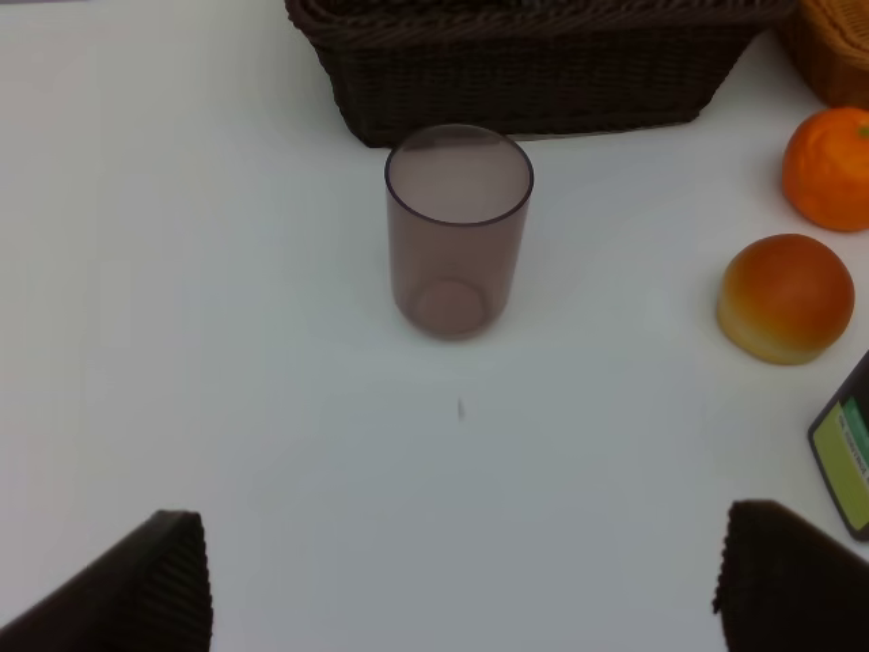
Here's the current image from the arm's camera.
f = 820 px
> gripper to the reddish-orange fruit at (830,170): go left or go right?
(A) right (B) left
A
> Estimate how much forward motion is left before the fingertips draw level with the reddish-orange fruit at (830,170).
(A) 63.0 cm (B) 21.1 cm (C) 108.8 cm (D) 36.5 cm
D
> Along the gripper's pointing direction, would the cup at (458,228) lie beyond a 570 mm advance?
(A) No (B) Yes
A
